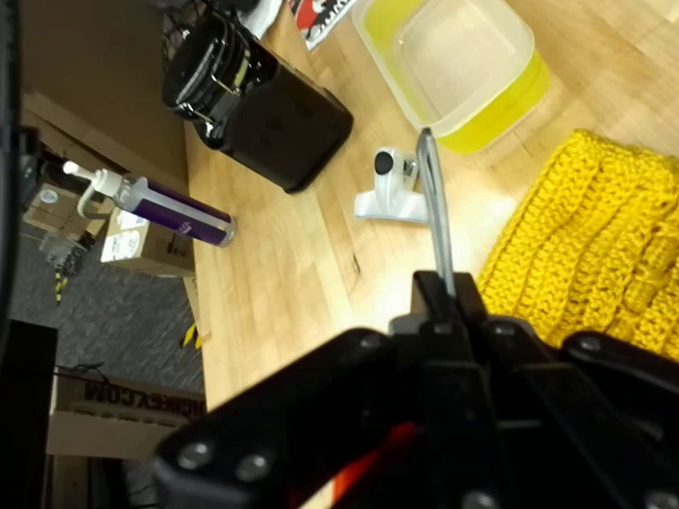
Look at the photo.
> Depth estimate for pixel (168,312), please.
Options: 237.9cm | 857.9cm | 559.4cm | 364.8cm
237.9cm
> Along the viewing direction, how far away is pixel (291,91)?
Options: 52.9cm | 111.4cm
52.9cm
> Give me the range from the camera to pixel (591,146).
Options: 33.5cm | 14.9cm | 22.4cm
33.5cm
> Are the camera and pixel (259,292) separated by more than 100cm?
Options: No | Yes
No
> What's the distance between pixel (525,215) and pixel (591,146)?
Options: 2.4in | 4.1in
2.4in
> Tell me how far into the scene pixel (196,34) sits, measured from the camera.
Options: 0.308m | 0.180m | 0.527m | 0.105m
0.527m
